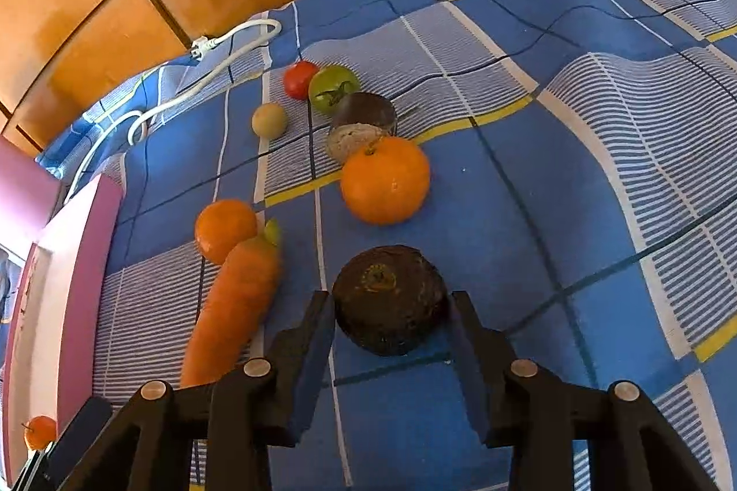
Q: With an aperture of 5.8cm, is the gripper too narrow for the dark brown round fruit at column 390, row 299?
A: no
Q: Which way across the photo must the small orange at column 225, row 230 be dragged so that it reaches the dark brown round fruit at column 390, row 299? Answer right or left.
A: right
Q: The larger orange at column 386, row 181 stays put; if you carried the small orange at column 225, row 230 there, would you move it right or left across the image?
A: right
